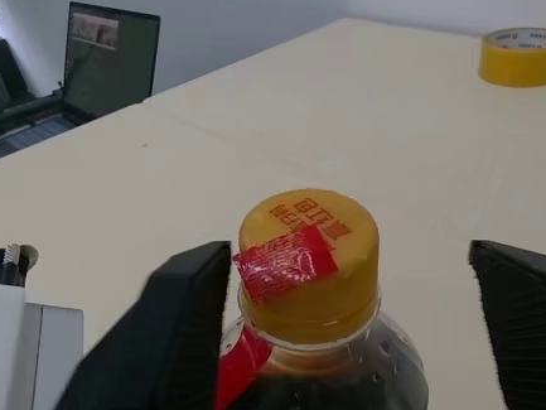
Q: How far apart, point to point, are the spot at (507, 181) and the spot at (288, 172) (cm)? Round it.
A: 18 centimetres
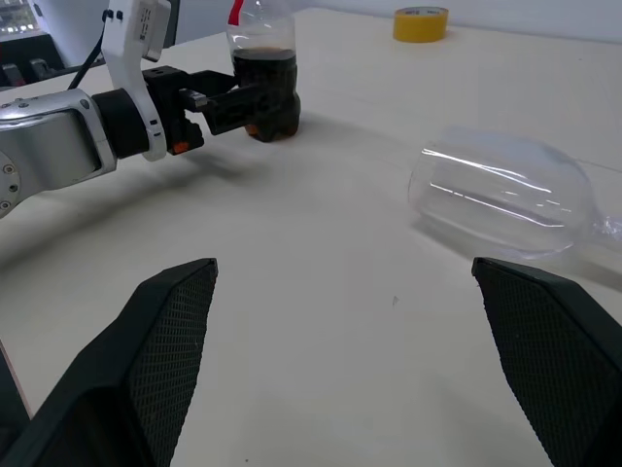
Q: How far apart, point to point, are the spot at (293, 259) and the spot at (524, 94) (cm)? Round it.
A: 37 centimetres
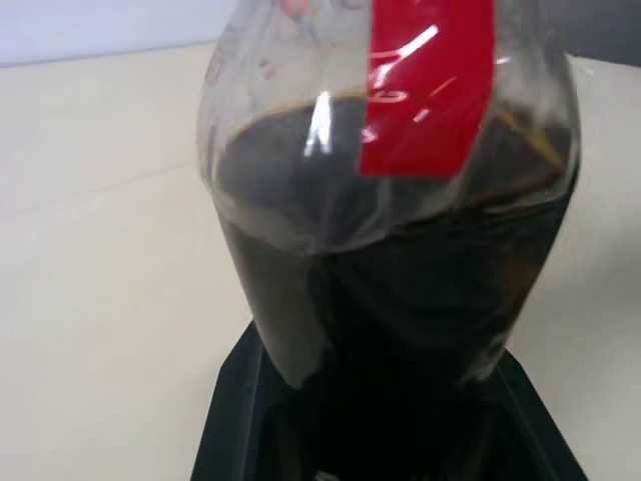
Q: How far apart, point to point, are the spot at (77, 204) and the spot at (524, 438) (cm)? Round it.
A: 28 centimetres
